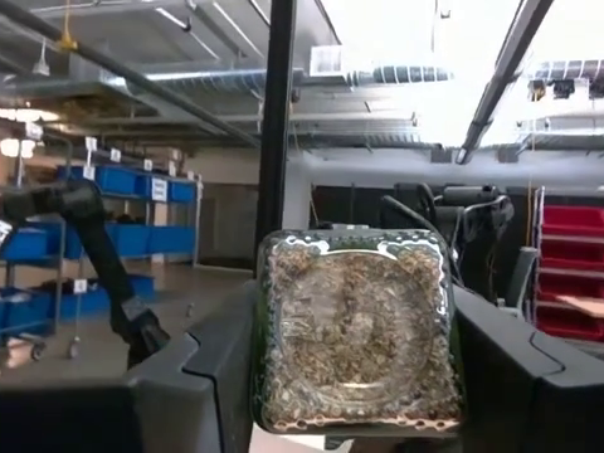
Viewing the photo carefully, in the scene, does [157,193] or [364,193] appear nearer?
[157,193]

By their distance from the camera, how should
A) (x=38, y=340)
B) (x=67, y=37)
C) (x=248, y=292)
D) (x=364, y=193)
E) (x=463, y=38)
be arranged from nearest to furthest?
(x=248, y=292)
(x=38, y=340)
(x=463, y=38)
(x=67, y=37)
(x=364, y=193)

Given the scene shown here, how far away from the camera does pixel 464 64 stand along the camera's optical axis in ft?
11.95

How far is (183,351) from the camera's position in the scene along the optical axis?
68 mm

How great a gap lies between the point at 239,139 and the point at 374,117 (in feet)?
5.54

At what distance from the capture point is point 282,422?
0.247 feet

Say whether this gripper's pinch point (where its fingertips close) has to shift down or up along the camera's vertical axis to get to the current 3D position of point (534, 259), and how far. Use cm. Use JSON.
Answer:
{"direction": "down", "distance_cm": 24.3}

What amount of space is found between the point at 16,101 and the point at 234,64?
241.7 cm

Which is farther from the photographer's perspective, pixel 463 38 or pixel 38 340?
pixel 463 38

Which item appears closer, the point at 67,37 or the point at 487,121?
the point at 67,37

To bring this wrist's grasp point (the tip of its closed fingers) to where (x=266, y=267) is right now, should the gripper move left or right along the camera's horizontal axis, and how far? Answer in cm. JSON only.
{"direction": "left", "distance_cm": 1.9}

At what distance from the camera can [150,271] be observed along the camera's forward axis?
15.770 ft

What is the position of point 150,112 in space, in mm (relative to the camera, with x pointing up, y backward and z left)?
(1322, -4745, 1759)

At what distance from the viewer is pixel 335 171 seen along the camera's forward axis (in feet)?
16.80

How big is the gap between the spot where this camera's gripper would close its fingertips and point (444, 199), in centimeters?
43.5

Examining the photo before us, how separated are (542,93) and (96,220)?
4.30 metres

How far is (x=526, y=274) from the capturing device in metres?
3.04

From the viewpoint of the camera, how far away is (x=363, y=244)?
86 mm

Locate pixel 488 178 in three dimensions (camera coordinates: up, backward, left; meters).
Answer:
(0.571, -4.778, -2.199)

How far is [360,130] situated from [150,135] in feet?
8.33

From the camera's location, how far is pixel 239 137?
5.07m

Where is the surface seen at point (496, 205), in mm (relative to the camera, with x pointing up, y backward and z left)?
(25, -485, -232)

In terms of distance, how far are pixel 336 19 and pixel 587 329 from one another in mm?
3508

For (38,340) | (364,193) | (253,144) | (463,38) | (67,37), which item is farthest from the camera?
(253,144)

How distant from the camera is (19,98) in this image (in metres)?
4.35

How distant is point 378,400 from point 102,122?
17.928 feet

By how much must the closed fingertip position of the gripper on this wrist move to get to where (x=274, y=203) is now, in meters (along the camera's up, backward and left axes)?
(0.058, -0.569, 0.056)
